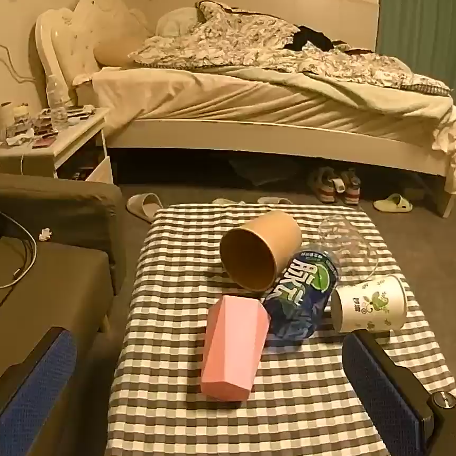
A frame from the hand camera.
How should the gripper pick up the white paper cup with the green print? Grip it gently around the sides, since a paper cup can crush easily.
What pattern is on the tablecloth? Dark and white checks
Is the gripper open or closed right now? The gripper is open, with its two fingers spread wide apart.
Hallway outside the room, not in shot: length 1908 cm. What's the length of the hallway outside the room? 1908 cm
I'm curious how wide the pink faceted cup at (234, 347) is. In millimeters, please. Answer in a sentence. Width-wise, the pink faceted cup at (234, 347) comes in at 57 mm.
